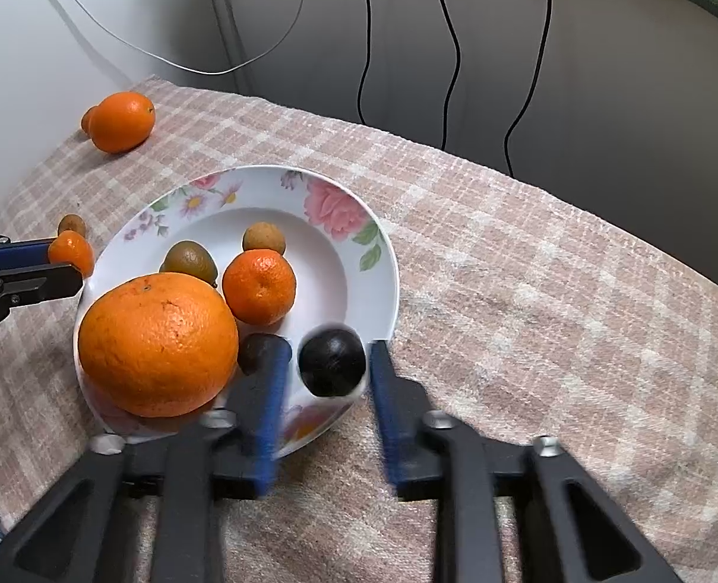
Does the camera see the dark round fruit located at (331,362) at a greater distance than the spot at pixel (301,463)? Yes or no?
No

Along the viewing direction, how far away is the spot at pixel (425,45), in centimetres?
31.5 cm

Is the spot at pixel (438,256) nearer the camera than the spot at pixel (136,354), or is it the reverse?
The spot at pixel (136,354)

In three-dimensional space, how far apart are the dark round fruit located at (331,362) and the spot at pixel (343,193), in centimetres?
11.1 cm

